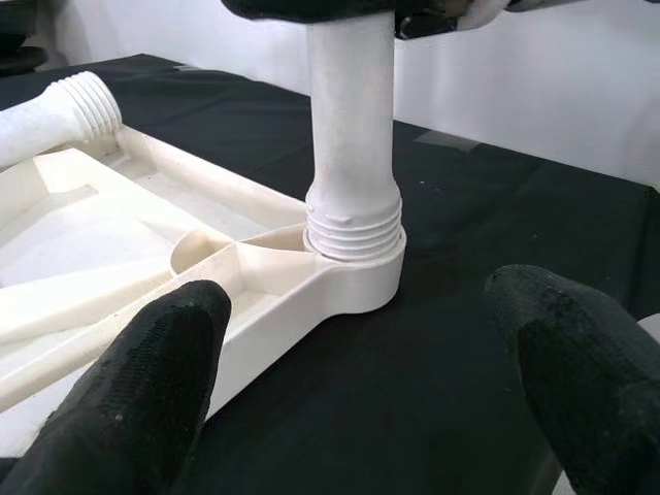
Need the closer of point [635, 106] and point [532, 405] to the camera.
Point [532, 405]
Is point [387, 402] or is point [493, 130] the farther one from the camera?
Point [493, 130]
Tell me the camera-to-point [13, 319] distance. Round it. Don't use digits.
Twenty-two centimetres
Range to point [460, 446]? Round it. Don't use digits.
Nineteen centimetres
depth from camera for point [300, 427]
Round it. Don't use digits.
Twenty centimetres
